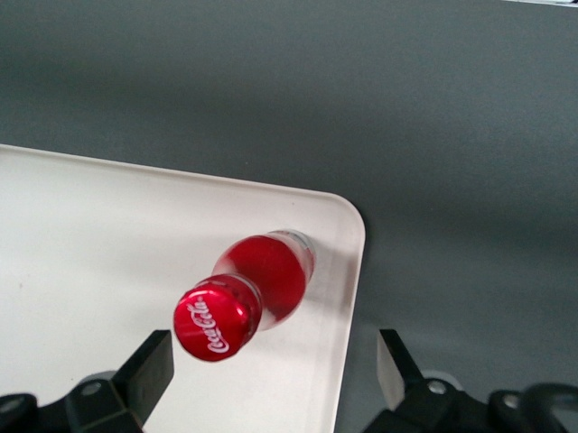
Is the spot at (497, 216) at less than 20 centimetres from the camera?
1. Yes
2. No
2.
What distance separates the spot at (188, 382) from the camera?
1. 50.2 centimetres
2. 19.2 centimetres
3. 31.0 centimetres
3.
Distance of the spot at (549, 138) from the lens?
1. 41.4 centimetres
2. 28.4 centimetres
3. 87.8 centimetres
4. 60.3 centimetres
2.
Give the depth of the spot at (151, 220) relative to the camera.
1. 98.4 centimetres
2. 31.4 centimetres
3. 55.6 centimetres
2.
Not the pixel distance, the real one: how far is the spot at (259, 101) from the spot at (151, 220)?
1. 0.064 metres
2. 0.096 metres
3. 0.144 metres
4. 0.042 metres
3.
